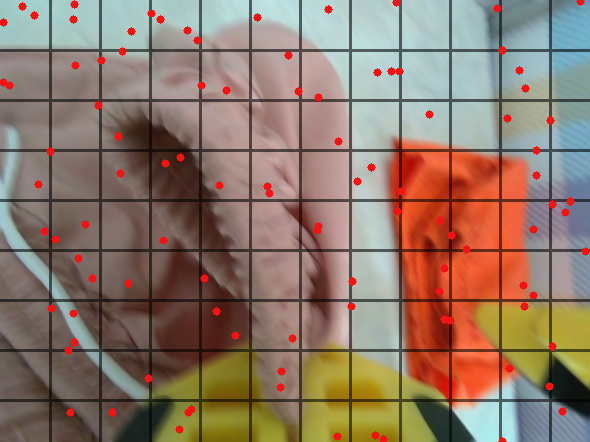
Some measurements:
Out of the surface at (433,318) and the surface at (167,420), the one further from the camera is the surface at (433,318).
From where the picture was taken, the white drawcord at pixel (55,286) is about 15 cm away.
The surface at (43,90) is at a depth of 19 cm.
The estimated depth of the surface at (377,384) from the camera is 7 cm.
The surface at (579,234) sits 54 cm from the camera.
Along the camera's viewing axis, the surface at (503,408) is 54 cm out.
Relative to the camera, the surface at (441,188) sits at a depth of 45 cm.
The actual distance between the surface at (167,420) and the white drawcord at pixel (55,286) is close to 13 cm.
